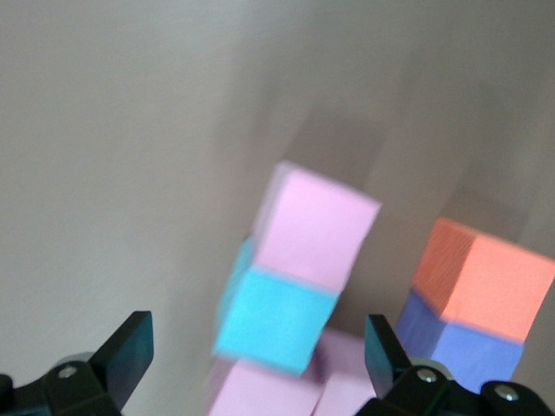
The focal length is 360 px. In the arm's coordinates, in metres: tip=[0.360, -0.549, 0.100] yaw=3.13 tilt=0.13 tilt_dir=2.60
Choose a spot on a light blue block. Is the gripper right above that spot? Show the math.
Light blue block: at (274, 318)
Going straight down, the gripper lands at: (255, 285)
Gap right in the image ≈ 0.011 m
Gap up in the image ≈ -0.022 m
Image right, in the arm's axes = (cos(yaw), sin(yaw)) = (cos(3.13), sin(3.13)) = (-1.000, 0.012)
Image up, in the arm's axes = (-sin(yaw), cos(yaw)) = (-0.012, -1.000)
Move = gap right × image right + gap up × image up = 0.011 × (-1.000, 0.012) + (-0.022) × (-0.012, -1.000) = (-0.011, 0.022) m
New position = tip + move = (0.360, -0.549) + (-0.011, 0.022) = (0.349, -0.527) m
Length of the move = √((-0.011)² + 0.022²) = 0.025 m
Lined up (within 0.02 m)? 0.025 ≥ 0.02, so no
